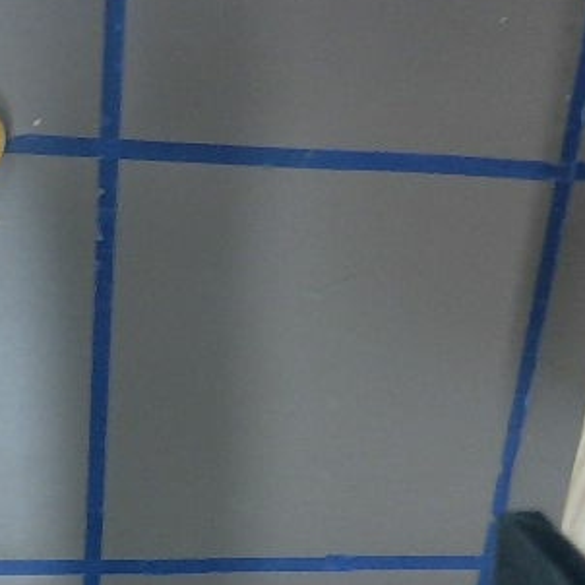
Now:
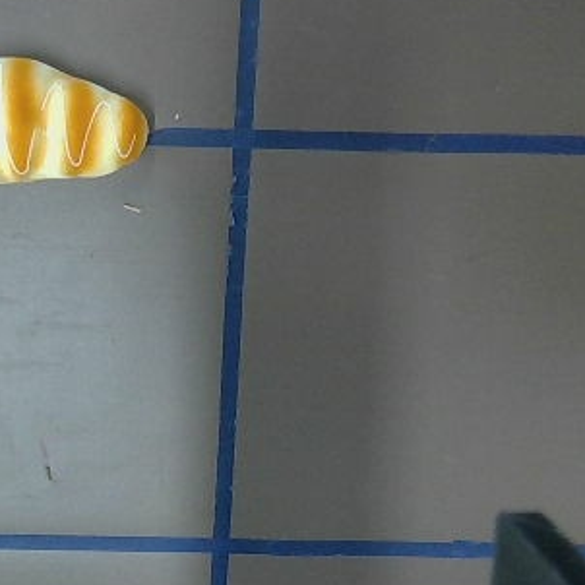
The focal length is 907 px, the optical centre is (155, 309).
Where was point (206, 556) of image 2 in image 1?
[77, 578]
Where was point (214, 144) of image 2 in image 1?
[77, 153]
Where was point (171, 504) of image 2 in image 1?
[39, 527]
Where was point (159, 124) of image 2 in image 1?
[17, 130]
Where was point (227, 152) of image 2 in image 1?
[92, 162]
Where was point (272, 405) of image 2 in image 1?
[140, 425]
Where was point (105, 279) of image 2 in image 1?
out of view
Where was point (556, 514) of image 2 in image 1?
[425, 526]
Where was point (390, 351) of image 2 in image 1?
[263, 369]
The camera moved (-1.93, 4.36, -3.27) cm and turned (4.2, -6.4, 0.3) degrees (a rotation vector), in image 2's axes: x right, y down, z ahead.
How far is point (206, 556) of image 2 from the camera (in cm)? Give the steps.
Match in image 1: (77, 578)
Lens distortion: small
Corrected for the turn = (77, 578) rotated by (-4.2, 6.4, -0.3) degrees = (179, 651)
Disparity in y = 651 - 556 = 95 px
Pixels from centre = 651 - 309 = 342 px
Depth = (focal length * move down - pixels from centre * move ahead) / disparity = (907 * 4.36 - 342 * (-3.27)) / 95 = (3954.52 - (-1118.34)) / 95 = 5072.86 / 95 = 53.4 cm
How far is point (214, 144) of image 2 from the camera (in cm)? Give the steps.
Match in image 1: (77, 153)
Lens distortion: small
Corrected for the turn = (77, 153) rotated by (-4.2, 6.4, -0.3) degrees = (178, 221)
Disparity in y = 221 - 144 = 77 px
Pixels from centre = 221 - 309 = -88 px
Depth = (focal length * move down - pixels from centre * move ahead) / disparity = (907 * 4.36 - (-88) * (-3.27)) / 77 = (3954.52 - 287.76) / 77 = 3666.76 / 77 = 47.6 cm
